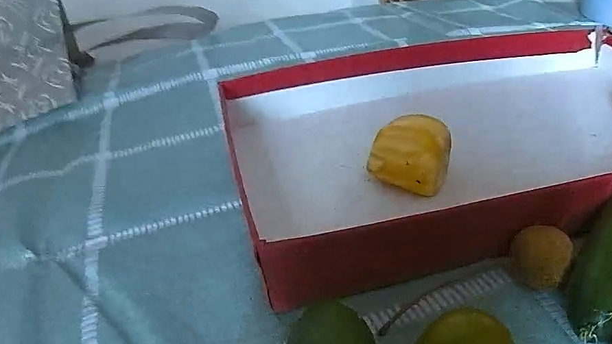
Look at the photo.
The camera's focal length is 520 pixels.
Hey, can you tell me if the yellow chunk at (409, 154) is wider than 0.07 meters? Return JSON.
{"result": false}

Image question: is the yellow chunk up or down from the shallow red-rimmed box lid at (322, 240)? Return JSON.
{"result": "up"}

In which horizontal direction must the yellow chunk be translated to be centred in the frame? Return JSON.
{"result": "left"}

